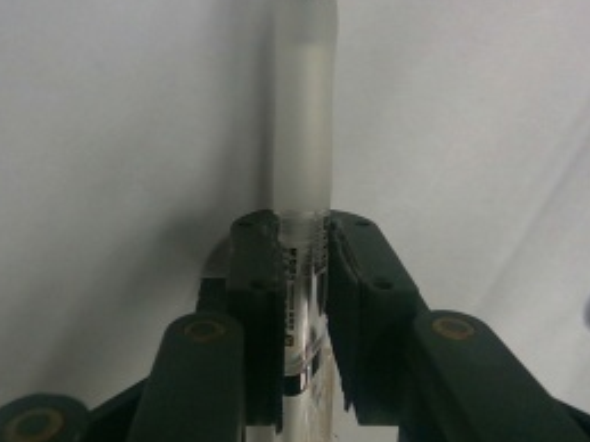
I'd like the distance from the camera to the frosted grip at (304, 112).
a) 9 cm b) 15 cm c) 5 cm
a
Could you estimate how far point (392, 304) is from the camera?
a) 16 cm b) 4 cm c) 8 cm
c
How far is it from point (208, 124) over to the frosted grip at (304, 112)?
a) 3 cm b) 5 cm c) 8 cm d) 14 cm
a
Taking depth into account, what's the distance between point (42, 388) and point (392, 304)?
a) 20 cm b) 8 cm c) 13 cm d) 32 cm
b
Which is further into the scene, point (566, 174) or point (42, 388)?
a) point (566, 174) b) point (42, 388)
a
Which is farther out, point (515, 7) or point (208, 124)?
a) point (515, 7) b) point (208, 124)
a
